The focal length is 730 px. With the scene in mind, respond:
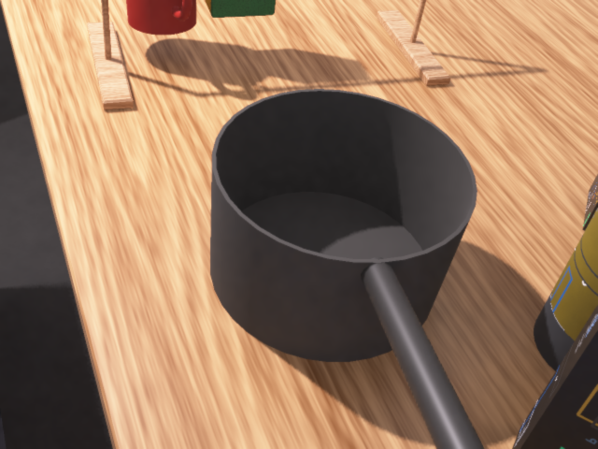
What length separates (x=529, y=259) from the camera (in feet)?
2.187

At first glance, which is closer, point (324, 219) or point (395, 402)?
point (395, 402)

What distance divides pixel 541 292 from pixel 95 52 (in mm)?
526

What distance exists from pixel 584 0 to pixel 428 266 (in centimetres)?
75.5

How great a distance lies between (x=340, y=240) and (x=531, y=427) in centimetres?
24.2

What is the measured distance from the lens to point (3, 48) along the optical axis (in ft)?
6.486

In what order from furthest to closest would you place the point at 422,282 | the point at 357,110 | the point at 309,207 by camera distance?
the point at 309,207 → the point at 357,110 → the point at 422,282

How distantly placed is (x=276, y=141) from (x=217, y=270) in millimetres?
133

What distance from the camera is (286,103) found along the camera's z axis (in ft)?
2.009

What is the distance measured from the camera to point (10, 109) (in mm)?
1790

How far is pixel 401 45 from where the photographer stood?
0.903 m

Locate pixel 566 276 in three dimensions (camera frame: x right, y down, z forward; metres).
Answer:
(0.202, 0.039, 0.552)

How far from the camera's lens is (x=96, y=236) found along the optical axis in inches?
24.49

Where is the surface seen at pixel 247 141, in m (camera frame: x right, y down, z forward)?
(-0.043, -0.069, 0.609)

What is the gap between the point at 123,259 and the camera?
0.607 m

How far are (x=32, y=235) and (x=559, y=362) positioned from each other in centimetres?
120.1

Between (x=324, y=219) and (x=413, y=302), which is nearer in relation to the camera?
(x=413, y=302)

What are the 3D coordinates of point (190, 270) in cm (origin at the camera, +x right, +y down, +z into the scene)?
(-9.0, 3.8, 60.7)

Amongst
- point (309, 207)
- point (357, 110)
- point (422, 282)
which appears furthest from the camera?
point (309, 207)

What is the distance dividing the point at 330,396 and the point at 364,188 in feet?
0.712

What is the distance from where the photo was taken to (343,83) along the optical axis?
33.06 inches

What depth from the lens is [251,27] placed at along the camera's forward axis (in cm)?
90.6

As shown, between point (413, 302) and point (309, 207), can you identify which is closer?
point (413, 302)
